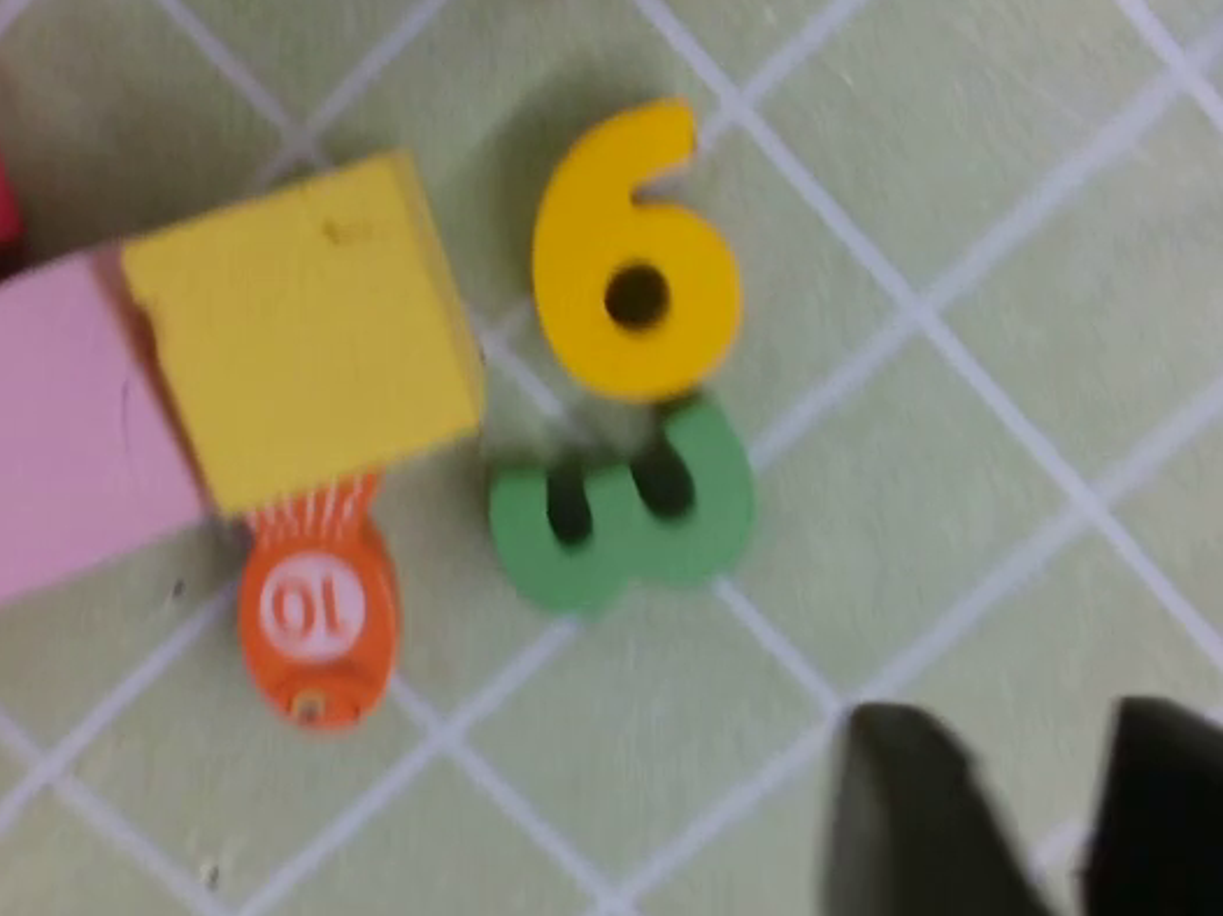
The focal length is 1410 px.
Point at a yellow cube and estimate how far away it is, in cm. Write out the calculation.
Position in the image: (305, 315)
Opposite edges: (262, 200), (354, 471)
Span in the image = sqrt((354 - 262)^2 + (471 - 200)^2) = 286 px
Physical span ≈ 3.3 cm
Distance from the camera = focal length * physical span / span in the image = 1410 * 3.3 / 286 = 16.3 cm
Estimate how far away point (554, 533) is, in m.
0.197
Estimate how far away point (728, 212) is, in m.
0.197
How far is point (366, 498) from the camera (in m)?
0.196
